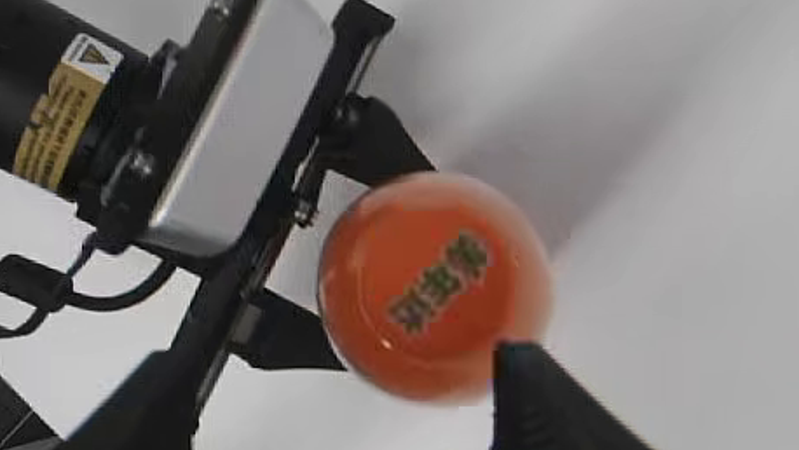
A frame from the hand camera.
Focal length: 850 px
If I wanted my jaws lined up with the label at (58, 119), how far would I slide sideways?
84 mm left
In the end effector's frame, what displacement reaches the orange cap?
18 mm right / 2 mm up / 43 mm forward
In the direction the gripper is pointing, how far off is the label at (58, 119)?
156 mm
